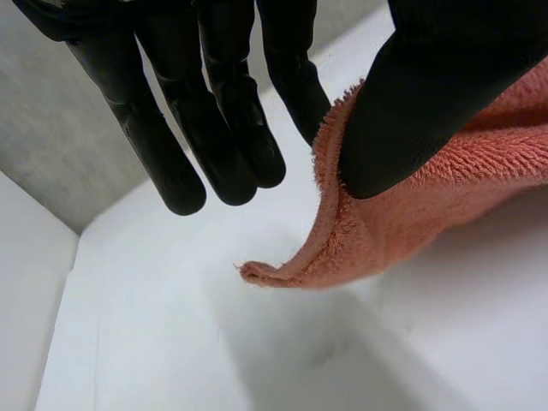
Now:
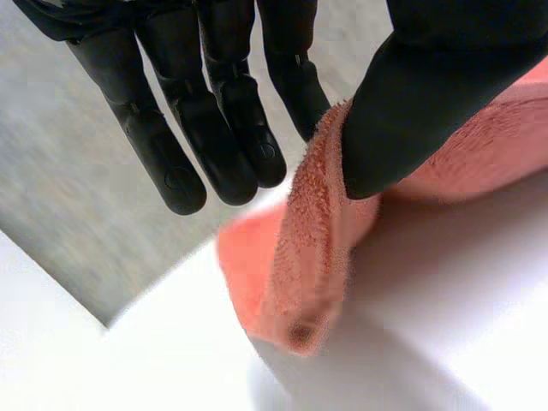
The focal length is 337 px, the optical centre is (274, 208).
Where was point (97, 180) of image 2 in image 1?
[60, 103]
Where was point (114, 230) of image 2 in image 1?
[79, 151]
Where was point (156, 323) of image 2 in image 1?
[123, 231]
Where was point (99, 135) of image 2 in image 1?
[60, 59]
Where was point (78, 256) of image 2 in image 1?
[47, 172]
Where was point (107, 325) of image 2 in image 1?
[78, 232]
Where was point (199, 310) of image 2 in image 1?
[159, 222]
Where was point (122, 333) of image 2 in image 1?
[93, 238]
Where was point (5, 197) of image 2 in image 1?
out of view
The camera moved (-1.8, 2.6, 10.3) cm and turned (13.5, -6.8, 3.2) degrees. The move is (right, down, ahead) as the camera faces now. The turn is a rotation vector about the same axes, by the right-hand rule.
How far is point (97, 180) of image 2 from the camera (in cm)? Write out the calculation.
Match in image 1: (60, 103)
Lens distortion: small
Without the rotation = (60, 103) rotated by (-13.5, 6.8, -3.2) degrees = (116, 199)
Disparity in x = 116 - 97 = 19 px
Pixels from centre = 116 - 274 = -158 px
Depth = (focal length × move right - pixels from centre × move ahead) / disparity = (337 × (-1.8) - (-158) × 10.3) / 19 = (-606.6 - (-1627.4)) / 19 = 1020.8 / 19 = 53.7 cm
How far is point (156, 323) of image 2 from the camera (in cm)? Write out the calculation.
Match in image 1: (123, 231)
Lens distortion: small
Without the rotation = (123, 231) rotated by (-13.5, 6.8, -3.2) degrees = (167, 318)
Disparity in x = 167 - 156 = 11 px
Pixels from centre = 167 - 274 = -107 px
Depth = (focal length × move right - pixels from centre × move ahead) / disparity = (337 × (-1.8) - (-107) × 10.3) / 11 = (-606.6 - (-1102.1)) / 11 = 495.5 / 11 = 45.0 cm
